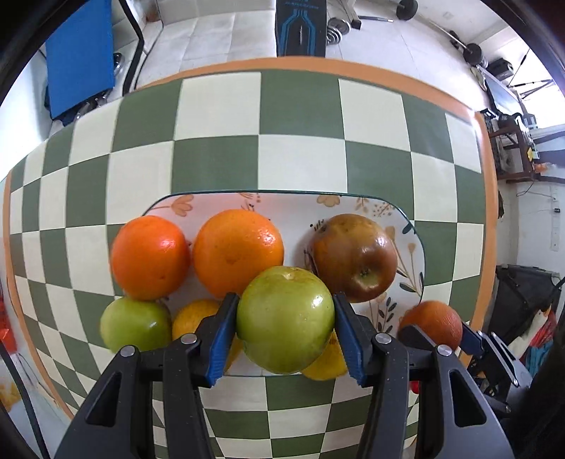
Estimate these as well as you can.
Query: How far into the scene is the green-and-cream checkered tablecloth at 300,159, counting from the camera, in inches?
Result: 7.3 inches, roughly.
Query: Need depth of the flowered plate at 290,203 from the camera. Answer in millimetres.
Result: The depth is 166 millimetres.
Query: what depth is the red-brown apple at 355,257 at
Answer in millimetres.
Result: It's roughly 131 millimetres from the lens.
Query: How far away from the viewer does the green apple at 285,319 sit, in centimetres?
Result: 9.2 centimetres.
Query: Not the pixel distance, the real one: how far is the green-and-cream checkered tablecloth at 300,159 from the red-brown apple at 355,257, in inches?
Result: It comes to 4.1 inches.
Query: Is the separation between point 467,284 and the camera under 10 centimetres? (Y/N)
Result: N
